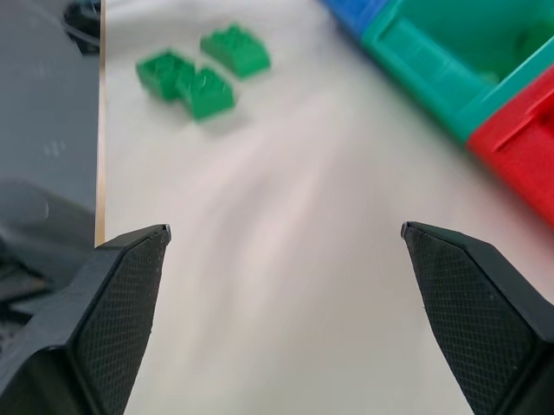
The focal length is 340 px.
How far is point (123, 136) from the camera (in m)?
0.23
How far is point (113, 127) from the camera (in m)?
0.23
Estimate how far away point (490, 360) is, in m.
0.07
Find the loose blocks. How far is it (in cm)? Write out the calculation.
Position in the image: (235, 51)
Opposite edges: (213, 32), (264, 69)
Apparent span = sqrt((264 - 213)^2 + (69 - 32)^2) = 63 px
Actual span ≈ 5.2 cm
Depth = focal length * actual span / apparent span = 340 * 5.2 / 63 = 28.1 cm
